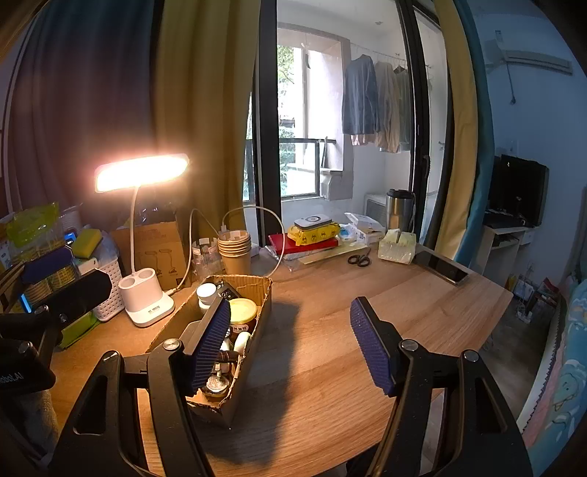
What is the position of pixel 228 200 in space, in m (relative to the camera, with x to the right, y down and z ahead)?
(-0.167, -0.109, 0.598)

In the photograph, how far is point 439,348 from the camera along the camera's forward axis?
0.923ft

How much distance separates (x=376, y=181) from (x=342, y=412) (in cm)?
265.7

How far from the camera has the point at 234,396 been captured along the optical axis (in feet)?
0.69

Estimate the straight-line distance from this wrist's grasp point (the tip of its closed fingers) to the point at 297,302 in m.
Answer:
0.33

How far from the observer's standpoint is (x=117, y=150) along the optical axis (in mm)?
368

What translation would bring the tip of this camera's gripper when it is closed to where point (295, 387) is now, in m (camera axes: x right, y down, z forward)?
(0.007, 0.164, 0.132)

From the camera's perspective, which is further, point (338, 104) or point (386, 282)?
point (338, 104)

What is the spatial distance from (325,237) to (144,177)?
18.53 inches

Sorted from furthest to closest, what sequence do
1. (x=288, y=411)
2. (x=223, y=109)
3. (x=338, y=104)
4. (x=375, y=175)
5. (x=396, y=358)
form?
(x=375, y=175) > (x=338, y=104) > (x=223, y=109) > (x=288, y=411) > (x=396, y=358)

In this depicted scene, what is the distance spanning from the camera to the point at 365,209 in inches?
100.20

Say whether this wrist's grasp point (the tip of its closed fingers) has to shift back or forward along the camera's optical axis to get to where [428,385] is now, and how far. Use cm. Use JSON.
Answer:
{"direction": "back", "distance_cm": 7.8}

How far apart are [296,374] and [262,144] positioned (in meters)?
0.63

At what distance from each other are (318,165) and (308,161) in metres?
0.12

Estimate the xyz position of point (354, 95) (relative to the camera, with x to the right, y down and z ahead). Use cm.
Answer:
(50.4, -112.6, 145.4)

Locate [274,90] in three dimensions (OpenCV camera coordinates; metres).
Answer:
(-0.048, -0.473, 0.603)

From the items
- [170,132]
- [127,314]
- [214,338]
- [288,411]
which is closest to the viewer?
[214,338]

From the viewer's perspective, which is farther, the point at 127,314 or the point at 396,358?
the point at 127,314

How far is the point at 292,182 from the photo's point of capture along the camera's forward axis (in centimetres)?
258.4

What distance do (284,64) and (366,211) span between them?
195.6 centimetres

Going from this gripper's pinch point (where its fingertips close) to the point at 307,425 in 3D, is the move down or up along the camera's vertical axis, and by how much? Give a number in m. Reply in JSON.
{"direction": "down", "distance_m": 0.187}

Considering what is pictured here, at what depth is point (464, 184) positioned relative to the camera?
841 mm

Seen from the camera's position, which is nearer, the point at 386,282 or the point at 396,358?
the point at 396,358

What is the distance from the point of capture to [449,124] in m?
0.83

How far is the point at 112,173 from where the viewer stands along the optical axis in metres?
0.21

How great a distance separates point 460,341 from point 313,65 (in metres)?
2.82

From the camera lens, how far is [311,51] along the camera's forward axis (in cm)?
195.0
